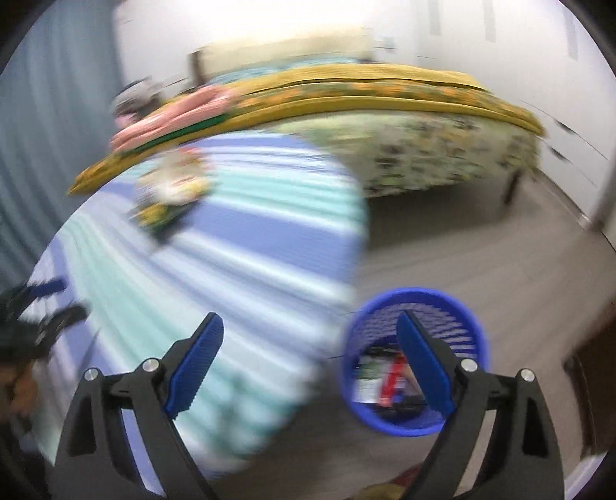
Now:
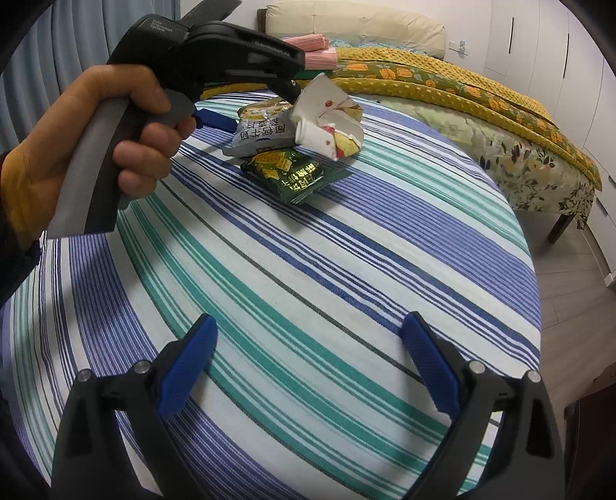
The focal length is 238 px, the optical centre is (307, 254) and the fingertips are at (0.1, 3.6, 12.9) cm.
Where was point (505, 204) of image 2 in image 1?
[337, 184]
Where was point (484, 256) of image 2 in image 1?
[281, 235]
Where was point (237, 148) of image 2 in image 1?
[134, 209]
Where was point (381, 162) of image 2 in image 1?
[230, 187]
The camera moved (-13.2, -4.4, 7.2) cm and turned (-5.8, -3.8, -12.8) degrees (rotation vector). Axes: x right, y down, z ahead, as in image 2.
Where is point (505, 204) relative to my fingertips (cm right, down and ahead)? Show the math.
Same point in image 1: (337, 184)
Lens distortion: too large to triangulate
Estimated depth ≈ 17.6 cm
Right of the camera ≈ 20.3 cm
Down from the camera ≈ -5.1 cm
Offset = (right, down, depth) - fingertips = (20.3, -5.1, 17.6) - (0.1, 3.6, 12.9) = (20.2, -8.7, 4.7) cm
Between the fingers? no
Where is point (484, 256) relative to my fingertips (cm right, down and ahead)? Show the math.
Same point in image 1: (281, 235)
Lens distortion: too large to triangulate
Estimated depth ≈ 13.9 cm
Right of the camera ≈ 13.0 cm
Down from the camera ≈ 0.1 cm
Offset = (right, down, depth) - fingertips = (13.0, 0.1, 13.9) - (0.1, 3.6, 12.9) = (12.9, -3.5, 1.0) cm
Between the fingers? no
